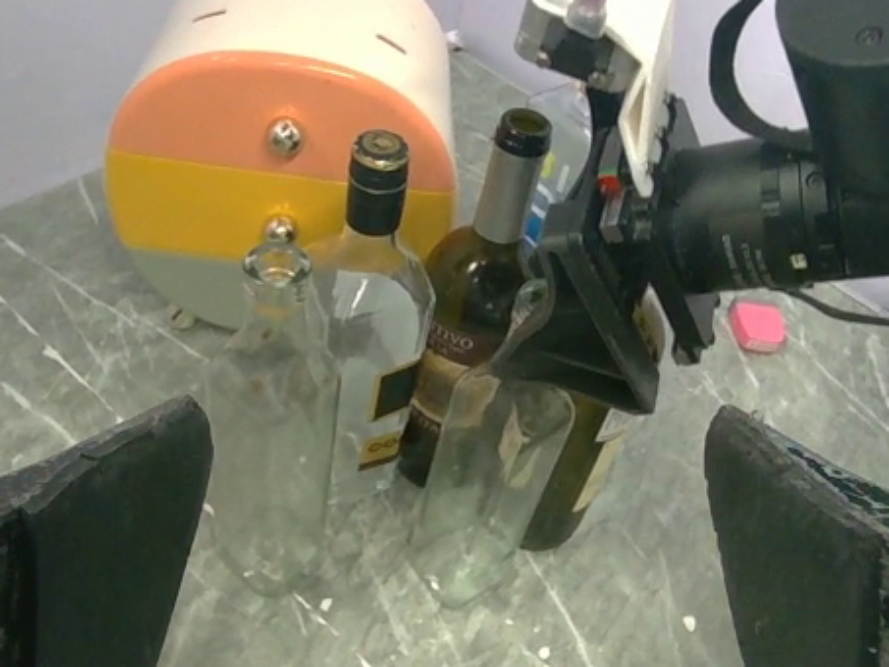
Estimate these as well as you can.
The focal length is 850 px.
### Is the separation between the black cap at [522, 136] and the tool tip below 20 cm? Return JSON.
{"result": false}

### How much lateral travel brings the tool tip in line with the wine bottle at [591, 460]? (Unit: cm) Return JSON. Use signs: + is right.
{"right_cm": 6.5}

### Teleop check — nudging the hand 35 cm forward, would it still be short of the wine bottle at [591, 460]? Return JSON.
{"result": false}

